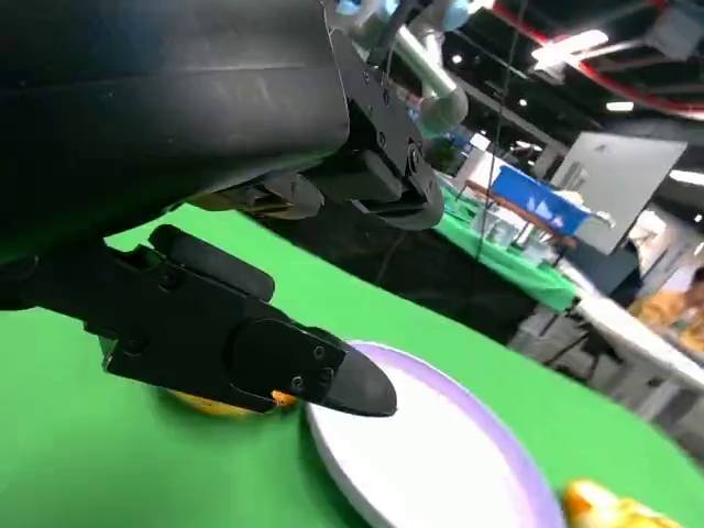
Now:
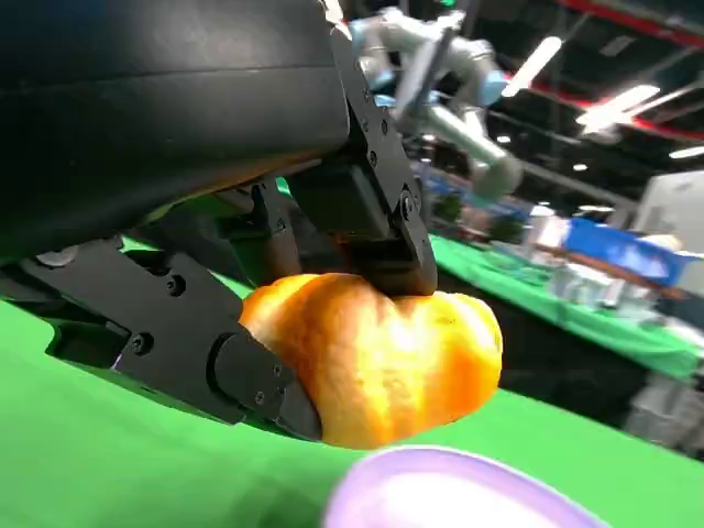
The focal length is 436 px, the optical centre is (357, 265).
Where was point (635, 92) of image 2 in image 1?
[587, 36]
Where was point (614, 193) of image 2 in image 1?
[548, 134]
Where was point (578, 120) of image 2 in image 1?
[531, 54]
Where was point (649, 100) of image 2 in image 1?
[598, 47]
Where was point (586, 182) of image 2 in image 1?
[526, 118]
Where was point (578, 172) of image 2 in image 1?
[520, 107]
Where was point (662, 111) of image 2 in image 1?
[607, 61]
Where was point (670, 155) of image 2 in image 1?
[606, 106]
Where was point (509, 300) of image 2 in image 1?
[441, 234]
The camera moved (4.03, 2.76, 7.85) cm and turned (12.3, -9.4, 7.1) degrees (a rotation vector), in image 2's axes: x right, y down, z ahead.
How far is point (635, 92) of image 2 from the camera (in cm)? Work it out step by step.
Match in image 1: (587, 36)
Lens distortion: small
Without the rotation = (587, 36) rotated by (-12.3, 9.4, -7.1) degrees = (634, 99)
Disparity in y = 99 - 92 = 7 px, too small to triangulate
Estimated depth ≈ 468.9 cm
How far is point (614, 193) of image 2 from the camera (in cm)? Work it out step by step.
Match in image 1: (548, 134)
Lens distortion: small
Without the rotation = (548, 134) rotated by (-12.3, 9.4, -7.1) degrees = (615, 197)
Disparity in y = 197 - 193 = 4 px, too small to triangulate
Estimated depth ≈ 541.9 cm
